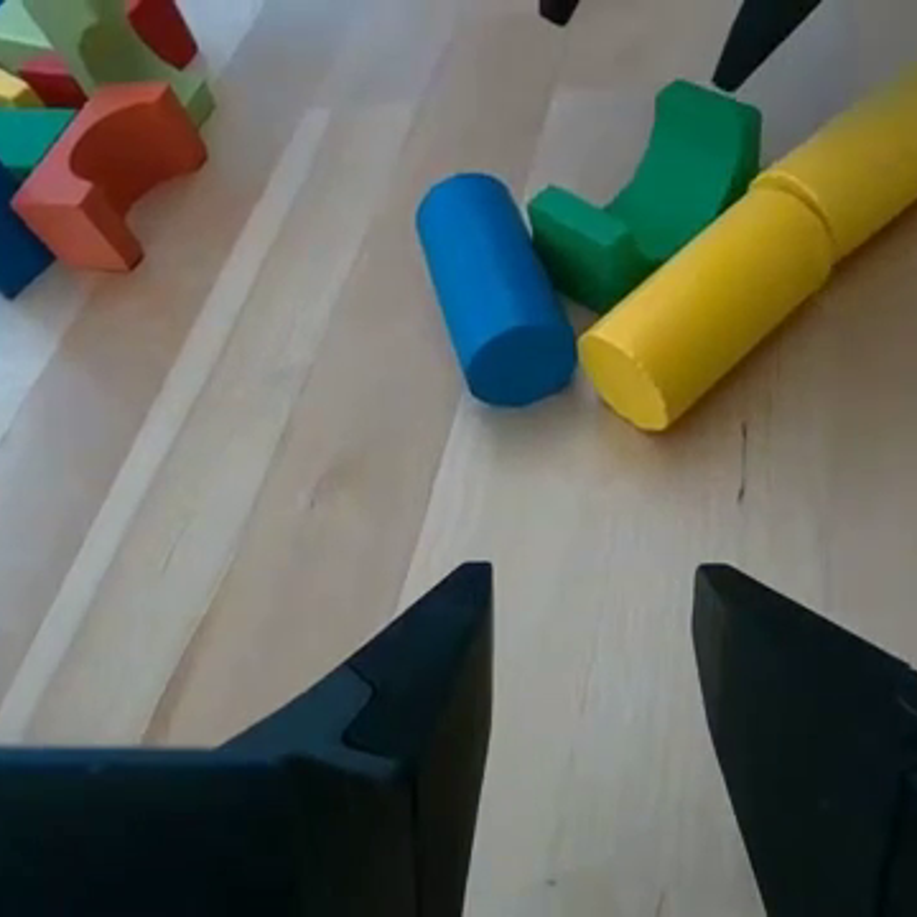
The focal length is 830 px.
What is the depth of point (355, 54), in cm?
31.5
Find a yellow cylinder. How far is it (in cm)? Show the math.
Pixel: (676, 334)
Opposite edges: (749, 189), (827, 277)
Size in pixels = √((827 − 749)² + (277 − 189)²) = 118 px
Actual size ≈ 2.8 cm
Depth = focal length × actual size / size in pixels = 830 × 2.8 / 118 = 19.7 cm
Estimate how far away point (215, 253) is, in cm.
27.2
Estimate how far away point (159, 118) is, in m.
0.280
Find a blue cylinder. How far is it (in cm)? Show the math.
Pixel: (510, 332)
Opposite edges: (442, 307), (542, 271)
Size in pixels = √((542 − 442)² + (307 − 271)²) = 106 px
Actual size ≈ 2.7 cm
Depth = focal length × actual size / size in pixels = 830 × 2.7 / 106 = 21.1 cm
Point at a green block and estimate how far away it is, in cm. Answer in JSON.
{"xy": [607, 243], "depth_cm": 20.4}
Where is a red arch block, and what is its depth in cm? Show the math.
Pixel: (126, 149)
Opposite edges: (57, 253), (176, 100)
Size in pixels = √((176 − 57)² + (253 − 100)²) = 194 px
Actual size ≈ 6.6 cm
Depth = focal length × actual size / size in pixels = 830 × 6.6 / 194 = 28.2 cm
